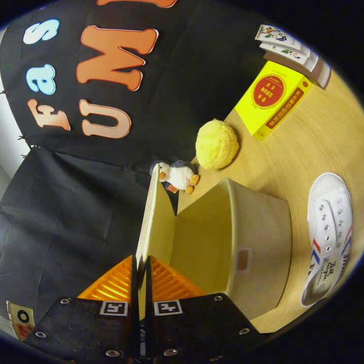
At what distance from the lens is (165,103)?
68.8 centimetres

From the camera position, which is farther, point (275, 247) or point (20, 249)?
point (20, 249)

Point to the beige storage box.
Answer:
(256, 243)

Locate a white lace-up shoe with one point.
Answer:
(329,232)

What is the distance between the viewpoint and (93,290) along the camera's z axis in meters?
0.07

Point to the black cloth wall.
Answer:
[64, 228]

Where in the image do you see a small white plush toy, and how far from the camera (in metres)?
(179, 176), 0.720 metres

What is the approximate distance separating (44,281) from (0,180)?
2157 mm

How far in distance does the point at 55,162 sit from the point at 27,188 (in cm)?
32.6

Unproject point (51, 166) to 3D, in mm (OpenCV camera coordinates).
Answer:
(-955, -144, 958)

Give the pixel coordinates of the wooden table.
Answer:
[296, 151]

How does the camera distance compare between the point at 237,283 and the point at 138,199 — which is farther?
the point at 138,199

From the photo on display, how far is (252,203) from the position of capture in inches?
8.92

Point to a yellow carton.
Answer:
(272, 99)

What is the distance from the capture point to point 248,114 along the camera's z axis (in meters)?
0.43

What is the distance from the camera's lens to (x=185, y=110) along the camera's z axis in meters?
0.72

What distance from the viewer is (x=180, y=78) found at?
0.56 meters

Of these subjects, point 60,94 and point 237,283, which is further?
point 60,94

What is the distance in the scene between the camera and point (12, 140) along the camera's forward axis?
0.98 m

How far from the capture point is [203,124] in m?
0.78

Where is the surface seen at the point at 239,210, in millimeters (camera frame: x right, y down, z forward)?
(77, 40, 204)

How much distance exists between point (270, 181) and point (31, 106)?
1.28 m

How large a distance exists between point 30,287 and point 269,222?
1.27 meters
